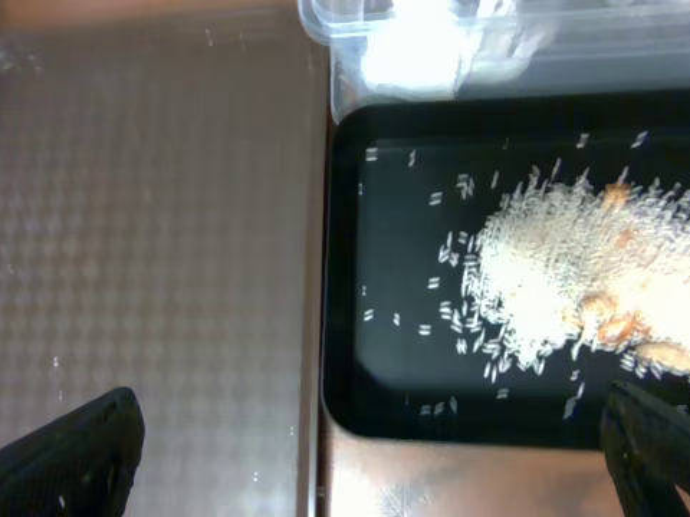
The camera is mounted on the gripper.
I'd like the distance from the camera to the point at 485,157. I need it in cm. 28.9 centimeters
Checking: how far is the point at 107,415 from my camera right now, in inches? 3.5 inches
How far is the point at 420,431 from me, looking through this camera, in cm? 26.5 centimeters
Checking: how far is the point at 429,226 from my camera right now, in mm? 288 millimeters
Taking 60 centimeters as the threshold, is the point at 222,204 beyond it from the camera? No
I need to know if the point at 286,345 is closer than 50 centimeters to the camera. Yes
